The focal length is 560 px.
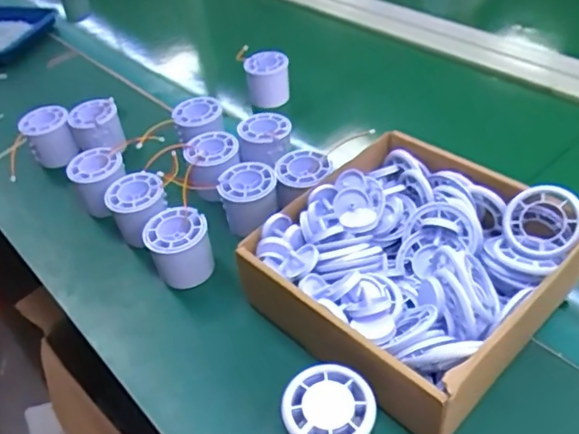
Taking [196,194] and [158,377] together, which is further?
[196,194]

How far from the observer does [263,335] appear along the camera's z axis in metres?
0.48

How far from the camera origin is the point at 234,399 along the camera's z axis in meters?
0.43

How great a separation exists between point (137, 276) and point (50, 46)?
50.8cm

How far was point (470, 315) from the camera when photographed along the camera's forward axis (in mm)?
382

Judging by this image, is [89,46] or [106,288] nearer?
[106,288]

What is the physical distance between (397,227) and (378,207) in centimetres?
2.5

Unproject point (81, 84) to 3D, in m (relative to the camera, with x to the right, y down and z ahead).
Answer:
(-0.298, -0.189, 0.797)

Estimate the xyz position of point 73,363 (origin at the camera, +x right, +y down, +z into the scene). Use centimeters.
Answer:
(-32.4, 22.0, 83.6)

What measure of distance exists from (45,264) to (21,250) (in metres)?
0.03

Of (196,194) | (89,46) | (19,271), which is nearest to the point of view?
(196,194)

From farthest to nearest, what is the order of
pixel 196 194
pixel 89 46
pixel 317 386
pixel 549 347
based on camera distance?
1. pixel 89 46
2. pixel 196 194
3. pixel 549 347
4. pixel 317 386

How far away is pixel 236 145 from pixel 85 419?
556mm

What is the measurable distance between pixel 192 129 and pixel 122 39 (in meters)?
1.34

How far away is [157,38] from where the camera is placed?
175.6cm

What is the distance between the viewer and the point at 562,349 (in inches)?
16.80

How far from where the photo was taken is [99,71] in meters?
0.79

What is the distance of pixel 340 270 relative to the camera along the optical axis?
1.410ft

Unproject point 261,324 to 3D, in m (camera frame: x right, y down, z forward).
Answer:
(-0.024, 0.092, 0.485)

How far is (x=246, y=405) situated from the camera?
1.387ft

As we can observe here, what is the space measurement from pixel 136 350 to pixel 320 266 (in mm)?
170

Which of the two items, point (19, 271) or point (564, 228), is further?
point (19, 271)

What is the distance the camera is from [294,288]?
1.321 ft
